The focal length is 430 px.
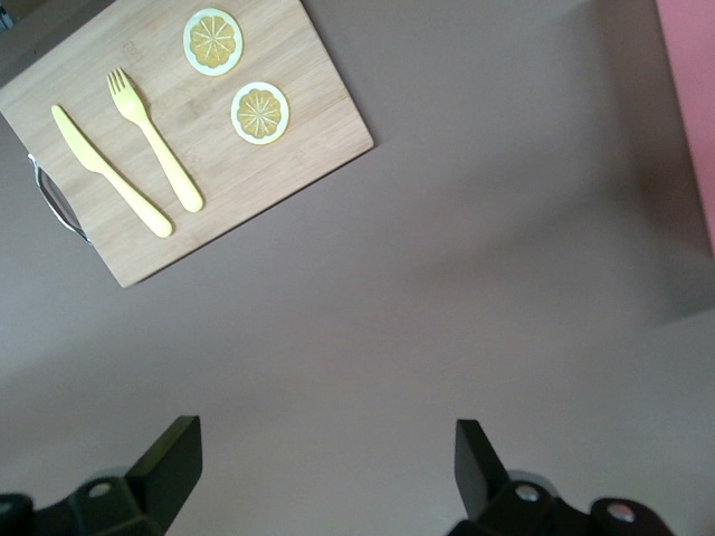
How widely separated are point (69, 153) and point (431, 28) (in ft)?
1.302

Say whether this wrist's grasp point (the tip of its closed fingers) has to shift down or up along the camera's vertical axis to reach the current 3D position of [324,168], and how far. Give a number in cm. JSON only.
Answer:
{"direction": "up", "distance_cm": 16.4}

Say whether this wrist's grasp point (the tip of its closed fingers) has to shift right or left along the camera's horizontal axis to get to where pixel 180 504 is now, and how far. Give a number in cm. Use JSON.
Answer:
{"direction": "left", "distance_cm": 4.5}

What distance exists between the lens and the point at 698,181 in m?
0.421

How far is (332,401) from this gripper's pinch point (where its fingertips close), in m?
0.377

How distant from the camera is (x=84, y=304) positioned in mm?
522

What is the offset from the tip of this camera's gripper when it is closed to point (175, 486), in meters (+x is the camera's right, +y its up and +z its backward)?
(-0.045, -0.006, 0.033)

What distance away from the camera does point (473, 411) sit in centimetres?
51.3

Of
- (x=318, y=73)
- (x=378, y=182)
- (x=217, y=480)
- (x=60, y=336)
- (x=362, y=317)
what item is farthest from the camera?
(x=217, y=480)

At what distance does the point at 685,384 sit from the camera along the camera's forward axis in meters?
0.481

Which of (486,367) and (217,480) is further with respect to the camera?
(217,480)

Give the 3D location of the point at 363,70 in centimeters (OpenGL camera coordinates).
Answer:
(0.3, 19.7, -42.6)

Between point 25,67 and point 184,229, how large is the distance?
0.235 metres

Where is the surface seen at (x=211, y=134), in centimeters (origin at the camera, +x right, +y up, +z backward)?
(-15.2, 13.9, -44.1)

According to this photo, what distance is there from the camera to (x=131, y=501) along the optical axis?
0.104 meters

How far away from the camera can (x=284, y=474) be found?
22.08 inches

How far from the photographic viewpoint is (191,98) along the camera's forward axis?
1.421 ft

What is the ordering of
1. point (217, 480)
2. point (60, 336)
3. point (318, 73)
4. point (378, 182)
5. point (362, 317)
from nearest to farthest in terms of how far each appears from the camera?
point (318, 73), point (378, 182), point (362, 317), point (60, 336), point (217, 480)

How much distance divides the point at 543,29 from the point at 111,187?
1.527 ft

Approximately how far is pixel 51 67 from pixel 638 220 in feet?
2.035

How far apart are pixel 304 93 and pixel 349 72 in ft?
0.163

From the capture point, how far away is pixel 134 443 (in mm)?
570

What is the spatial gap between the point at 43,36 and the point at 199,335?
1.165ft

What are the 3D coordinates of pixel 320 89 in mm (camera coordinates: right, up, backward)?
(-39, 175, -420)

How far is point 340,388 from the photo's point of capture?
20.50 inches

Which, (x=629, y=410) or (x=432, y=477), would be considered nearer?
(x=629, y=410)

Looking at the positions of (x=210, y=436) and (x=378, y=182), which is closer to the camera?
(x=378, y=182)
